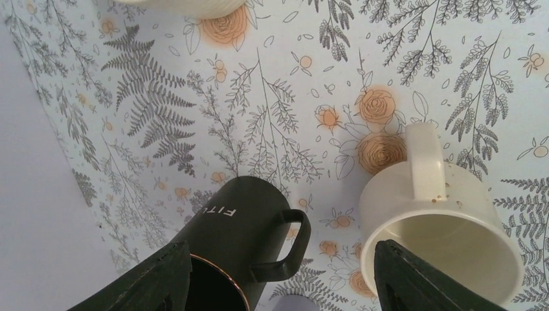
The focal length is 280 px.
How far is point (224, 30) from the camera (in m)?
0.230
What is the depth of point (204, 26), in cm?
23.4
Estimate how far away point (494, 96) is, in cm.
19.1
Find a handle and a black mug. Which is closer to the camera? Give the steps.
Handle: at (426, 161), depth ≈ 15.9 cm
Black mug: at (235, 232), depth ≈ 21.0 cm
Comparison: 15.9 < 21.0
Answer: handle
